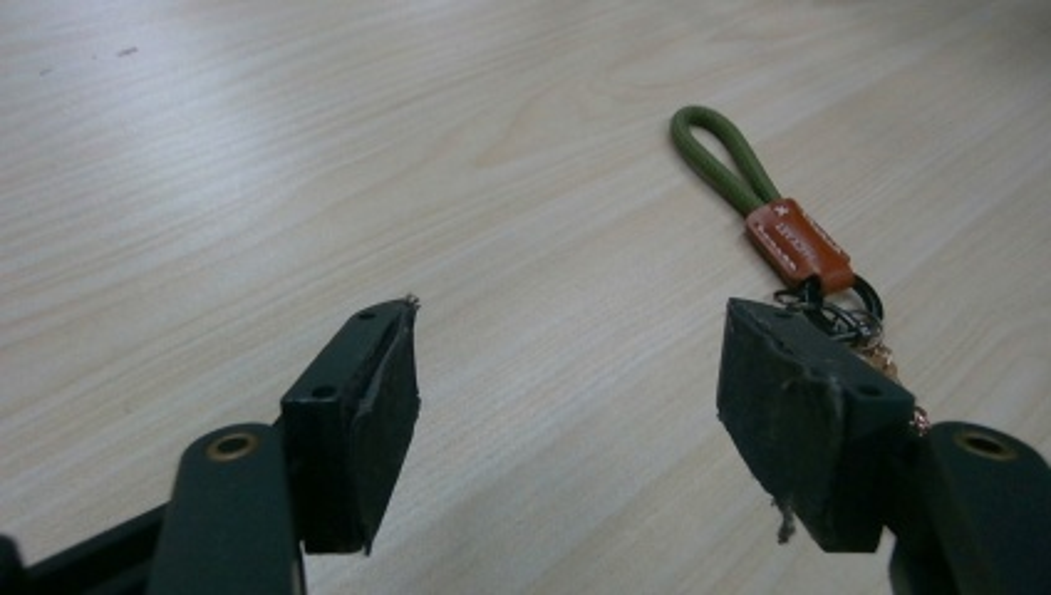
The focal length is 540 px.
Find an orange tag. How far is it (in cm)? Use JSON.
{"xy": [796, 246], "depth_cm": 19.0}
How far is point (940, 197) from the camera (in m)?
0.228
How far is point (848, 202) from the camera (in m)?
0.222
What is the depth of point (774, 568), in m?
0.140
